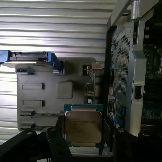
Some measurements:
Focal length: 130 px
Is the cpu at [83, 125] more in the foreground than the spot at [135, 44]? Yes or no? yes
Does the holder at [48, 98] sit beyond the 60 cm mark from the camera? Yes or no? no
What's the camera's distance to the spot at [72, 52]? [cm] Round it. around 37 cm
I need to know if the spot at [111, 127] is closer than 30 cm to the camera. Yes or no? yes
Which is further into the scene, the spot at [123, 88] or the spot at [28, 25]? the spot at [28, 25]
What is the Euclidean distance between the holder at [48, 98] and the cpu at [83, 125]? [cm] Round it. around 24 cm
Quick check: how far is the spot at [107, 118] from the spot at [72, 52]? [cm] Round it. around 26 cm
